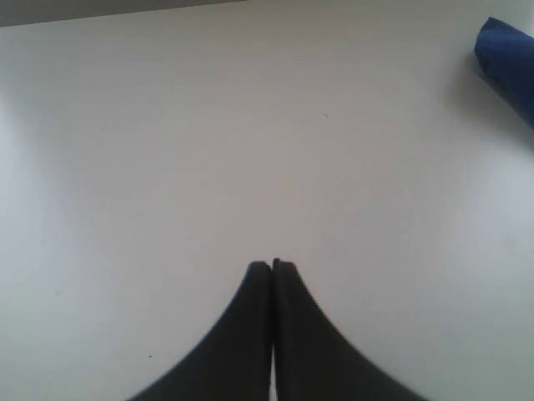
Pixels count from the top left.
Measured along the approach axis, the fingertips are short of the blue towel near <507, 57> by 33.5 cm.
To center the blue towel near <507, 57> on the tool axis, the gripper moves 24.3 cm right and 4.3 cm up.
